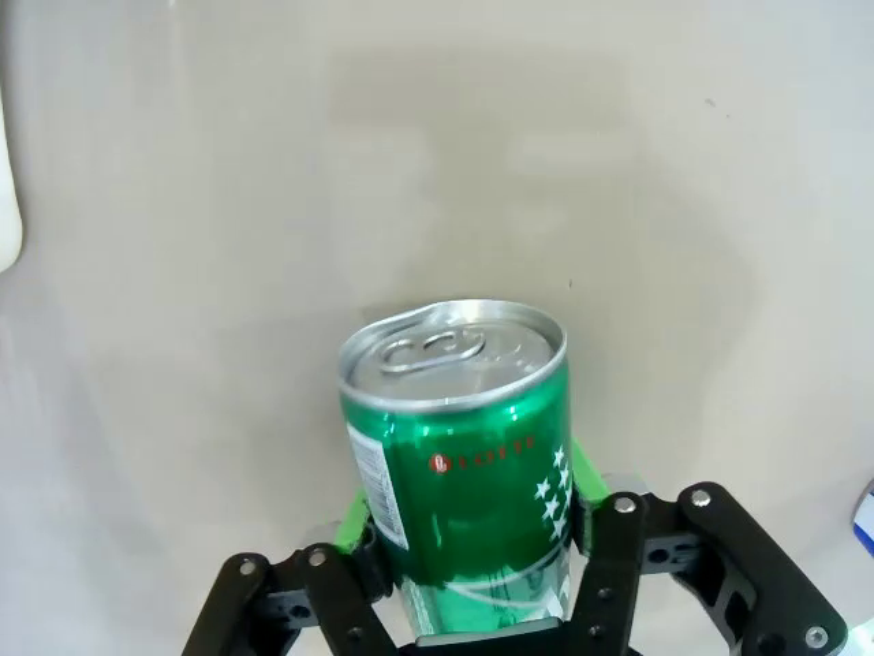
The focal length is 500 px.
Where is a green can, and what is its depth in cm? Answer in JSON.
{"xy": [454, 386], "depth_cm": 9.8}
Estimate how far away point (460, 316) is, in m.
0.130
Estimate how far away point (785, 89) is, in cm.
10.6
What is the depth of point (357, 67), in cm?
10.8
